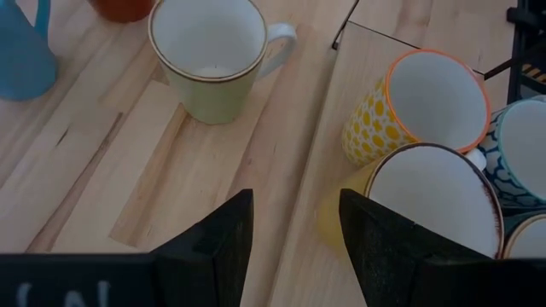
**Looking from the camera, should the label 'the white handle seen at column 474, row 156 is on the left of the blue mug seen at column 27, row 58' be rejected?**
yes

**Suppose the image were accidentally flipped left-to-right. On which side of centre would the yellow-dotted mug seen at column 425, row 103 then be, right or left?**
left

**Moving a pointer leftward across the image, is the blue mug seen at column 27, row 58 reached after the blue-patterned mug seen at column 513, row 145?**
yes

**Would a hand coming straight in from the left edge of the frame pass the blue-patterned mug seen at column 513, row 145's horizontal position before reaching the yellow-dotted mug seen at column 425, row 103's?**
no

